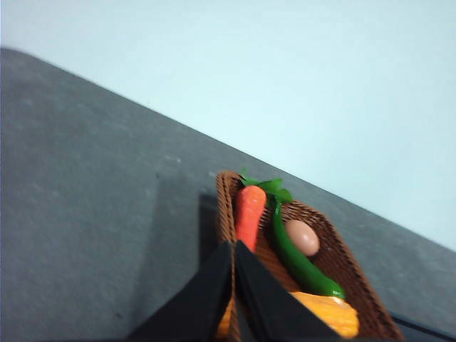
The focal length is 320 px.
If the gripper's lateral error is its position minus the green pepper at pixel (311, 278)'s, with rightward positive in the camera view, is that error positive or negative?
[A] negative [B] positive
[A] negative

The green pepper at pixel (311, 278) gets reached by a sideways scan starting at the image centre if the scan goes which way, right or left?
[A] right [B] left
[A] right

